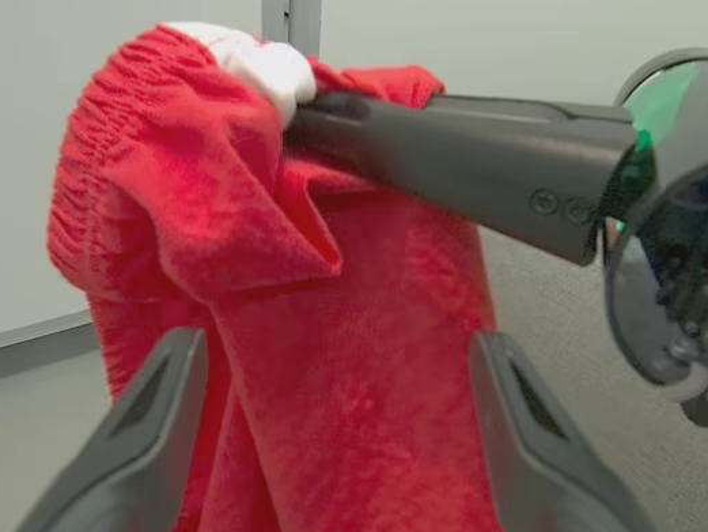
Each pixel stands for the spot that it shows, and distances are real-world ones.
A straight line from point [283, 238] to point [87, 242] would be 4.6cm long.
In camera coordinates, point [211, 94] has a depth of 13.9cm.
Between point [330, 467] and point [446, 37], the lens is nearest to point [330, 467].
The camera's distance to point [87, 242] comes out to 14.6cm.
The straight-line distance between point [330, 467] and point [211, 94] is 8.6cm.
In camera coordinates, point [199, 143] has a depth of 13.1cm.
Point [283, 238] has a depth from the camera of 13.3cm.
